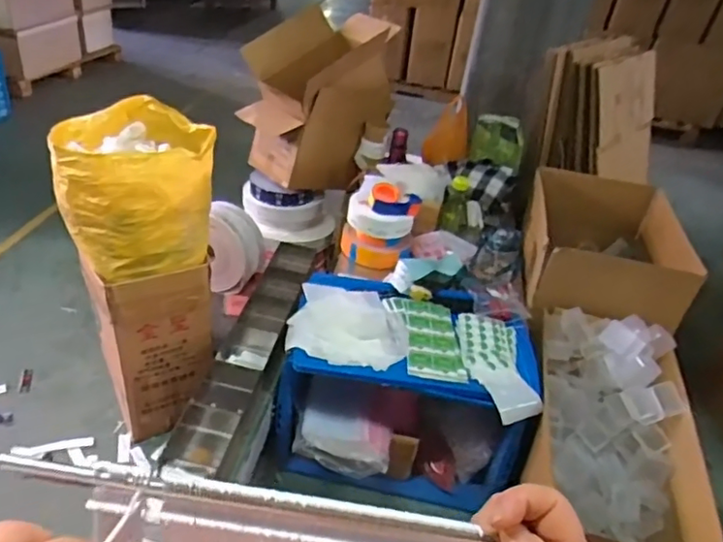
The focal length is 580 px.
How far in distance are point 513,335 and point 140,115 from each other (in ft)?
3.854

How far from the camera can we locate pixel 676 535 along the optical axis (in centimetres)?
133.2

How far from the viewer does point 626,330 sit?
1547mm

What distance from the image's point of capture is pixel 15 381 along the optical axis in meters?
1.769

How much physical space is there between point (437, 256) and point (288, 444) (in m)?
0.745

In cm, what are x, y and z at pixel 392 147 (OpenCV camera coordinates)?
(11.9, -48.4, 231.3)

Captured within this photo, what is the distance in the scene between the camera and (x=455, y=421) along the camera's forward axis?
170.1 cm

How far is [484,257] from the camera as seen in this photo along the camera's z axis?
1.864 m

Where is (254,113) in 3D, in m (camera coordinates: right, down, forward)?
(-0.406, -0.594, 2.210)

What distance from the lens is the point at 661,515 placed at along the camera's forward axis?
4.452 ft

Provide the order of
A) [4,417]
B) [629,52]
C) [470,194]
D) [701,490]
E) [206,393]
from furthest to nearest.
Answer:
[629,52] > [470,194] > [4,417] > [206,393] > [701,490]

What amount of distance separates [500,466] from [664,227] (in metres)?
0.981

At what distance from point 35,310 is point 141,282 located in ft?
3.074

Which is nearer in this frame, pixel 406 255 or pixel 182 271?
pixel 182 271

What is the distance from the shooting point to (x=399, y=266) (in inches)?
70.59

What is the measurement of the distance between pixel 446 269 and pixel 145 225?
95.1cm

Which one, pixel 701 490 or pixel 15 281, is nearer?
pixel 701 490

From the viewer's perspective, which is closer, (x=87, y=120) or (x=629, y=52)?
(x=87, y=120)

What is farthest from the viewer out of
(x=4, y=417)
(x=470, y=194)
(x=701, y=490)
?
(x=470, y=194)

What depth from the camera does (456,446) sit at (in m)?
1.684

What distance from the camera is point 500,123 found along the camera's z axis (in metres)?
2.131

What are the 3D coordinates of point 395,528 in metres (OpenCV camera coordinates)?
(0.018, 0.136, 0.308)

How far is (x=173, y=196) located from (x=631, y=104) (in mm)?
2001
